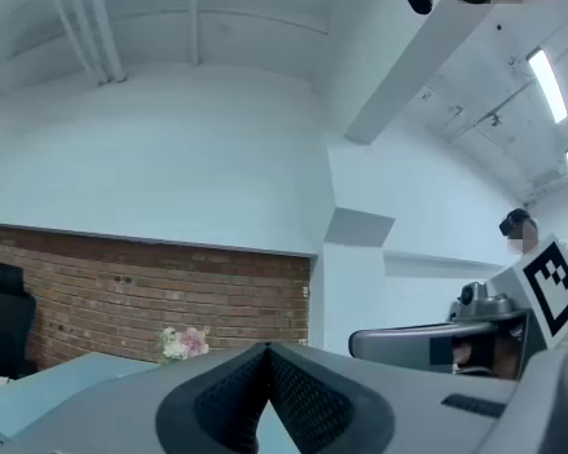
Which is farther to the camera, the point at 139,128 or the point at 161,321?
the point at 139,128

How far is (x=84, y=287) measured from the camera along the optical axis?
2.534 feet

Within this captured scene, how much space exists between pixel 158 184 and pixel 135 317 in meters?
0.77

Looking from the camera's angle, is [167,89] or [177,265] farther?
[167,89]

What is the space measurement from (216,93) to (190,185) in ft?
2.90

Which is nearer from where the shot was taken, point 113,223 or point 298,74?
point 113,223

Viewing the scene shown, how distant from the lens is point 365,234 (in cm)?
110.8

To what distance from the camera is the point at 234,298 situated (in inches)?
40.26

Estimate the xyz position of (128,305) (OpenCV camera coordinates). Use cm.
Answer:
(-85.4, 42.4, 83.1)

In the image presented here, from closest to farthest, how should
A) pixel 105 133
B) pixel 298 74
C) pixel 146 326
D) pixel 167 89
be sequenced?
pixel 146 326 < pixel 105 133 < pixel 167 89 < pixel 298 74

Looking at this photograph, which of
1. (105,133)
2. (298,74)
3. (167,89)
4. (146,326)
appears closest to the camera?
(146,326)

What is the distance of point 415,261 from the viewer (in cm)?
146.6

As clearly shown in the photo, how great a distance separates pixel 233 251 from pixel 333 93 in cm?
138.5

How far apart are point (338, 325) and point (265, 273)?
49.7cm

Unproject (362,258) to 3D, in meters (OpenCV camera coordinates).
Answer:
(0.464, 0.176, 1.107)

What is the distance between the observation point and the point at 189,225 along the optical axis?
958 millimetres

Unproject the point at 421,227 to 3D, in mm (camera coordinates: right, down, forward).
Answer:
(1082, -18, 1403)

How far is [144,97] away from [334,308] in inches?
78.12

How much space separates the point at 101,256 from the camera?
2.842 feet

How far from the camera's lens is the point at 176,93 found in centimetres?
125.8

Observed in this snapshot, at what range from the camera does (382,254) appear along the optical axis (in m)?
1.16

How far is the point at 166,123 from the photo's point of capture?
113.6 centimetres

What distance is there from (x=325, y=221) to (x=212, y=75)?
1584 mm
